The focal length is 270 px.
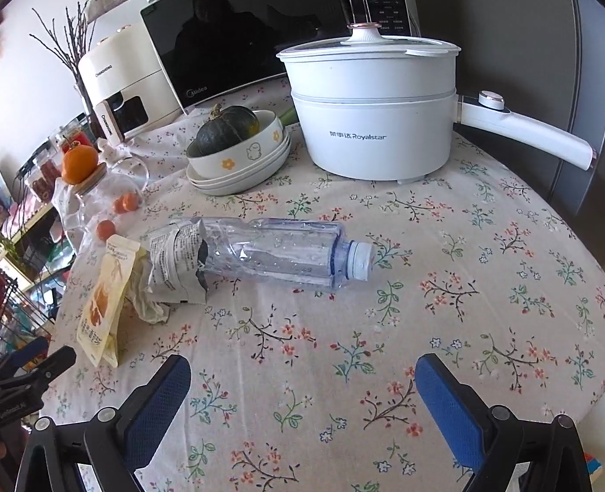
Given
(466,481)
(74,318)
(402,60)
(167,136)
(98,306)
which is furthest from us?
(167,136)

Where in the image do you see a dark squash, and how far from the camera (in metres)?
(227, 129), 0.345 metres

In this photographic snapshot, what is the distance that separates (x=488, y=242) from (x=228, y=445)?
31.3 cm

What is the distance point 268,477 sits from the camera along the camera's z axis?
14.2 centimetres

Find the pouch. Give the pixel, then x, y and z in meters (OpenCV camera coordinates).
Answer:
(104, 295), at (-0.234, 0.050, 0.252)

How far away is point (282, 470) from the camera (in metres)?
0.144

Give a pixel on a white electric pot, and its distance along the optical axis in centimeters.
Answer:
(371, 111), 25.6 centimeters

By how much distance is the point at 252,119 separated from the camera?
0.364 m

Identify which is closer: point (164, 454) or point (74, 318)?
point (164, 454)

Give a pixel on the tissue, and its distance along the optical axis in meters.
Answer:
[148,301], 0.260 meters

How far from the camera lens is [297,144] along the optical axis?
450 millimetres

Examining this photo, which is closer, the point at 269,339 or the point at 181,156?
the point at 269,339

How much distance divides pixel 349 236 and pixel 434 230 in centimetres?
9.4

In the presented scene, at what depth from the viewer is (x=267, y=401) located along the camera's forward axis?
0.611 feet

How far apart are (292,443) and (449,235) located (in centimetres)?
24.6

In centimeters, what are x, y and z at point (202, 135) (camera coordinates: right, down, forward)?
(-14.5, -16.6, 35.7)

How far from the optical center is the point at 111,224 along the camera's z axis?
16.71 inches

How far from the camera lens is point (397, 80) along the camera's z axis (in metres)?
0.223

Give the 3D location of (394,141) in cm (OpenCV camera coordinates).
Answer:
(10.2, -12.0, 27.7)

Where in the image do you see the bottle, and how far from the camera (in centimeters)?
[288,253], 22.1 centimeters

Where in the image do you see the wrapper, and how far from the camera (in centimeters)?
(177, 260), 23.3 centimeters

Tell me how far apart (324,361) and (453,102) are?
32.2cm

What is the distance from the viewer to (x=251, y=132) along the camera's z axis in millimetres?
364
